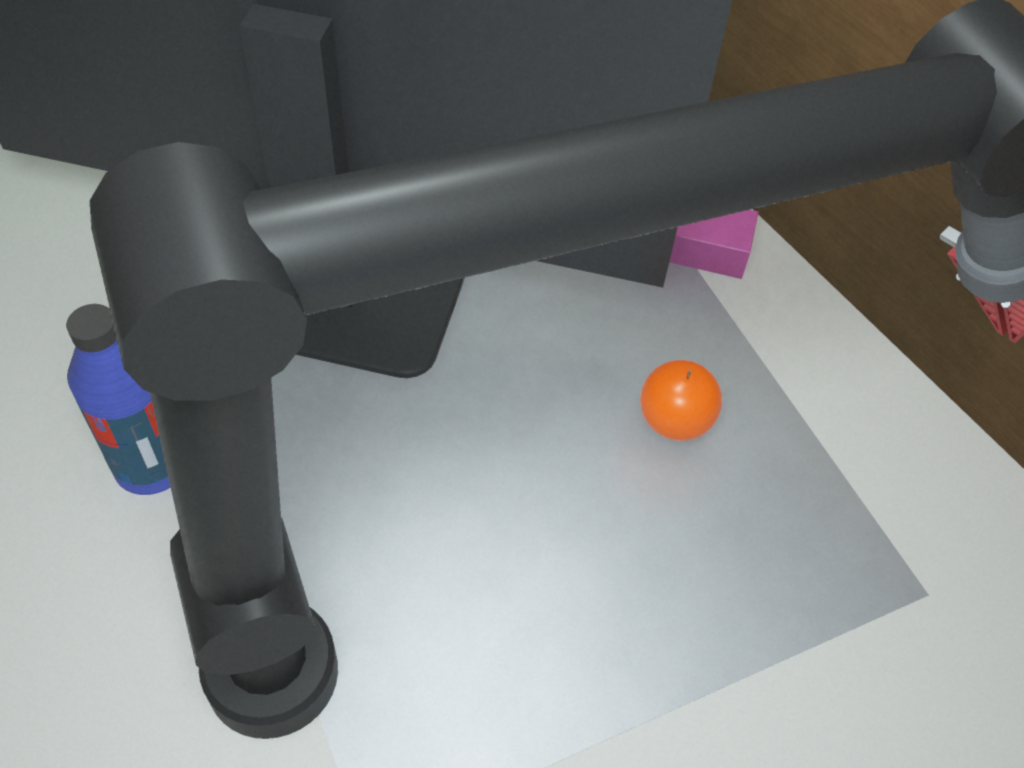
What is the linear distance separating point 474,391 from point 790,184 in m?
0.44

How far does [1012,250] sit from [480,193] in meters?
0.36

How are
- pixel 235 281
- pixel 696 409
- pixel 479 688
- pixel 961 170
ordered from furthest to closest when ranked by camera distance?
pixel 696 409, pixel 479 688, pixel 961 170, pixel 235 281

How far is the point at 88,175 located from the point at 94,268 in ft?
0.39

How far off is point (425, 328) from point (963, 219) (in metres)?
0.44

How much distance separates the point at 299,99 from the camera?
0.75 meters

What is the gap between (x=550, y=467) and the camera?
851 mm

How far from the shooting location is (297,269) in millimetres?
410

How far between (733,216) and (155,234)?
673mm

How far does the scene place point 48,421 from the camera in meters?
0.86

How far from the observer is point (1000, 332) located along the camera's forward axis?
0.76 m

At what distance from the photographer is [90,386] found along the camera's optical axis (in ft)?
2.36

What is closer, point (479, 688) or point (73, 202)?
point (479, 688)

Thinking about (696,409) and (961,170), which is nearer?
(961,170)

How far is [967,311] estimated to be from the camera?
3.795 ft

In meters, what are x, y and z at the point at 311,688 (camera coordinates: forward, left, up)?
(0.705, 0.130, -0.198)

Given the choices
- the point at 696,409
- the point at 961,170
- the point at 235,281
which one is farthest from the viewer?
the point at 696,409

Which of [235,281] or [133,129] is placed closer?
[235,281]

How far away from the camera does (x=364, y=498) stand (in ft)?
2.72

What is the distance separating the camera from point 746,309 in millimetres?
956

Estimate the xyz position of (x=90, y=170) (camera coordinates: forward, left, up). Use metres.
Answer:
(1.020, 0.396, 0.200)

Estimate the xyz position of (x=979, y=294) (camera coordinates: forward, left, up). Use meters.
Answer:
(0.675, -0.290, 0.056)

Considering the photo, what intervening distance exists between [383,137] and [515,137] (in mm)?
101
